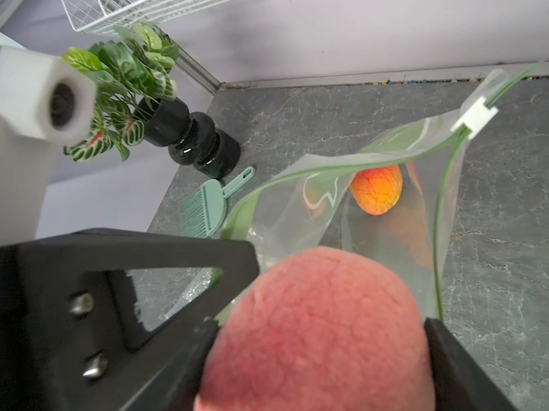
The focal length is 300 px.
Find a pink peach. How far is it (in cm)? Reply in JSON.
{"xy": [314, 372], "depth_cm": 6.9}
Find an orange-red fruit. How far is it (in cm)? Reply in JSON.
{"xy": [376, 189], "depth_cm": 33.8}
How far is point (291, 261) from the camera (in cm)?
8.8
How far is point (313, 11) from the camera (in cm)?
47.2
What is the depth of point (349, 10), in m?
0.441
